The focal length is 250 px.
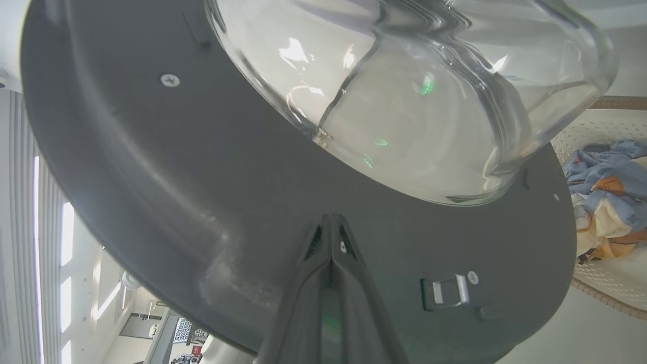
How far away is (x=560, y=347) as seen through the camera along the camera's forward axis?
0.374m

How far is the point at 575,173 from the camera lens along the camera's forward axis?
1.078ft

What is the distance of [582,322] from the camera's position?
0.356 metres

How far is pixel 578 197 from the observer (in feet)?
1.052

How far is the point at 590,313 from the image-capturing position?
34.9cm

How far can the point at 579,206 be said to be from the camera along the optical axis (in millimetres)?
326

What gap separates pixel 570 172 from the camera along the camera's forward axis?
1.118ft
